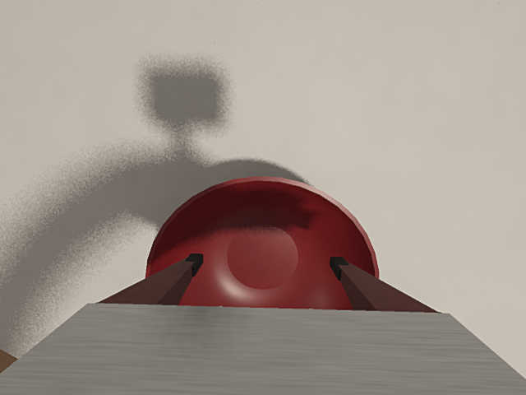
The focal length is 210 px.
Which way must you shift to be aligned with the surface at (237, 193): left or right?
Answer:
left
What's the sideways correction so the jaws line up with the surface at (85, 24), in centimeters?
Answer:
left by 15.1 cm
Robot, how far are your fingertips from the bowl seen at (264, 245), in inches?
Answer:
2.4 in
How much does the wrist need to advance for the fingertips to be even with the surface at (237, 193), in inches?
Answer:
1.2 in
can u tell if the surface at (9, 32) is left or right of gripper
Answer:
left
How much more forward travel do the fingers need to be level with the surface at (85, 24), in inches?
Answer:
2.1 in
